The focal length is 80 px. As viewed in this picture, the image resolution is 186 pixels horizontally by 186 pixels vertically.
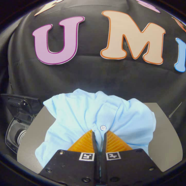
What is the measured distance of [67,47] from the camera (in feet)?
1.023

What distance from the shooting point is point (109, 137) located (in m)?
0.105

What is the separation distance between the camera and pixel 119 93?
0.436 metres

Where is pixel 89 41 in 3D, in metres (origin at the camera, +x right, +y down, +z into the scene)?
(-0.020, -0.243, 0.287)

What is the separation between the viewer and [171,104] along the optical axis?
0.450 m

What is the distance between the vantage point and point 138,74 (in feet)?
1.170

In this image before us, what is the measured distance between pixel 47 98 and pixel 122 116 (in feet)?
1.702

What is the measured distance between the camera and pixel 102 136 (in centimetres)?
11.5

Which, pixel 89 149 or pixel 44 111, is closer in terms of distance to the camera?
pixel 89 149

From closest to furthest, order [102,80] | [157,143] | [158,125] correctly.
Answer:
[157,143] → [158,125] → [102,80]

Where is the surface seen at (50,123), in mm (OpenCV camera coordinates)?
(-96, 76, 158)

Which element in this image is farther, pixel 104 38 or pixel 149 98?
pixel 149 98

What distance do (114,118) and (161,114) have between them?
0.162 meters

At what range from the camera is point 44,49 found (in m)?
0.324

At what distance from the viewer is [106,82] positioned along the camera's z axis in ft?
1.337

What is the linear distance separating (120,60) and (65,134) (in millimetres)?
358

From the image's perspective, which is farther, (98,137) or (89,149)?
(98,137)

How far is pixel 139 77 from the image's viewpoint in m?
0.365

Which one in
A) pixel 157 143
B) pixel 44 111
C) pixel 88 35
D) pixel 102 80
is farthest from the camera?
pixel 102 80

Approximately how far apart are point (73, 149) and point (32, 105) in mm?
283

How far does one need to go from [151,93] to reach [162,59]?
24.5 centimetres

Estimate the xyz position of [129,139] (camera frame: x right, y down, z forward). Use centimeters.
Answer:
(5.5, 8.6, 10.5)

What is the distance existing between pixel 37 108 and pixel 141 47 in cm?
51.0
